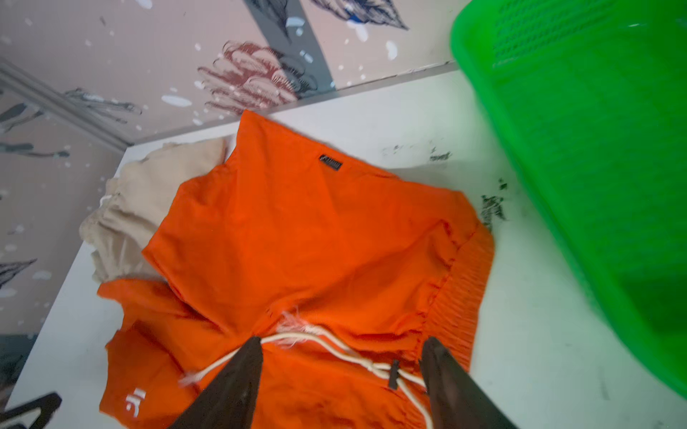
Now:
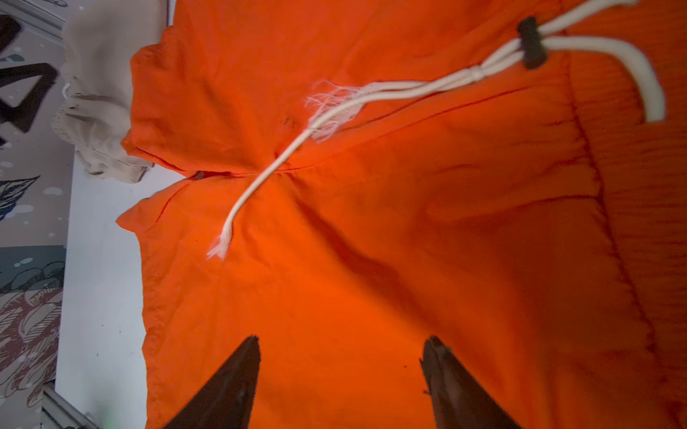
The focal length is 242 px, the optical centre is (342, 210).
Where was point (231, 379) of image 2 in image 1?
on the gripper
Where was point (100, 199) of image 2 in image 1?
[100, 304]
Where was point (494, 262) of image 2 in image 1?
out of view
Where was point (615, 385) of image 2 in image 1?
out of view
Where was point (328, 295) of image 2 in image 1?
out of view
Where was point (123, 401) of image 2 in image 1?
out of view
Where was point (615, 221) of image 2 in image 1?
out of view
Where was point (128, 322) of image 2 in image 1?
out of view
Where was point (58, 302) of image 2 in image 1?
out of view
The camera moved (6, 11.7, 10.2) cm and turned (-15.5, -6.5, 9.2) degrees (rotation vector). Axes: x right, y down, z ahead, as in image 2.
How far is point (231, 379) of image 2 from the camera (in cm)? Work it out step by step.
Match in image 1: it moves with the camera, so can't triangulate
Estimated depth ≈ 7.1 cm
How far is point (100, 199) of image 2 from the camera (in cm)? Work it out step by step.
Match in image 1: (100, 304)
Lens distortion: small
With the camera's turn undone = (100, 304) rotated by (15.5, 6.5, -9.2) degrees = (174, 258)
Parallax in x = 174 - 100 = 74 px
Pixels from centre = 174 - 342 = -168 px
Depth = (focal length * move right - pixels from centre * move ahead) / parallax = (242 * 6 - (-168) * 10.2) / 74 = (1452 - (-1713.6)) / 74 = 3165.6 / 74 = 42.8 cm
